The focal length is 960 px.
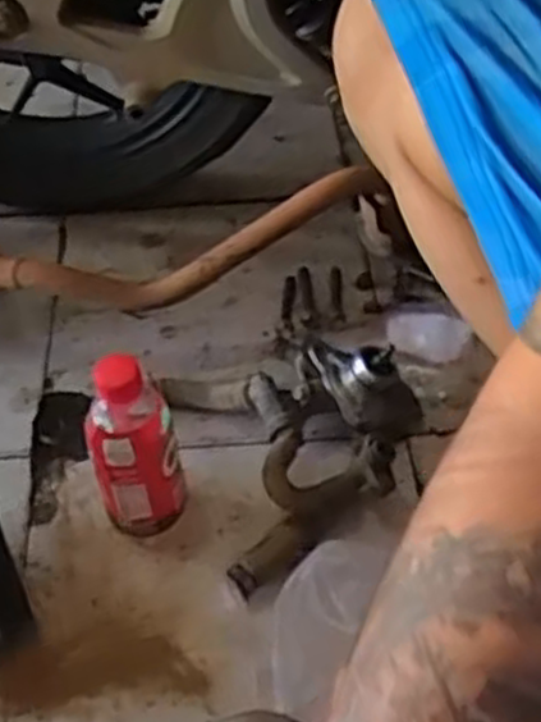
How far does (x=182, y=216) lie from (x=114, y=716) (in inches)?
19.98

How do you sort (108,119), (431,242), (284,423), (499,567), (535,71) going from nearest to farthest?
(499,567), (535,71), (431,242), (284,423), (108,119)

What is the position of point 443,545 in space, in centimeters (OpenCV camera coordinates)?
(6.1, 6.5, 35.5)

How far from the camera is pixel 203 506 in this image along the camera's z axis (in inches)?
29.45

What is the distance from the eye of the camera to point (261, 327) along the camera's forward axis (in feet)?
2.874

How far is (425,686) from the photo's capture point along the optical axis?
354mm

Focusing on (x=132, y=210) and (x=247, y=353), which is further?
(x=132, y=210)

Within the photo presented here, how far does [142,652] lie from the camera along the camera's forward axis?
2.219 feet

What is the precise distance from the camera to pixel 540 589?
34.1 centimetres

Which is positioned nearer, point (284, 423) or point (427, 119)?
point (427, 119)

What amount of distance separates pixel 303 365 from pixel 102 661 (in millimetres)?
267

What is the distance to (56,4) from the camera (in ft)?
2.473

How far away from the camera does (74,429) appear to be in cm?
80.8

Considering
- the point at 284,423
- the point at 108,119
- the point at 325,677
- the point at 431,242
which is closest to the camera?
the point at 431,242

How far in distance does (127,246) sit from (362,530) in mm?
384

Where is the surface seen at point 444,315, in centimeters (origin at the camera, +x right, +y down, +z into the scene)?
(15.5, -4.2, 86.7)

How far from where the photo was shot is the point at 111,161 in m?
0.929

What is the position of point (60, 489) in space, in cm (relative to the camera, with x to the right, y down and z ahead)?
(-16.5, 10.0, 75.9)

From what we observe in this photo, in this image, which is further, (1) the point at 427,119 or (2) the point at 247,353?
(2) the point at 247,353

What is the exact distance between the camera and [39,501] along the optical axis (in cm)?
75.1

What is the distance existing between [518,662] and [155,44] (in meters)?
0.584

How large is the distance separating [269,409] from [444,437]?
156mm

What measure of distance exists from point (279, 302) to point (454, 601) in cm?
57.4
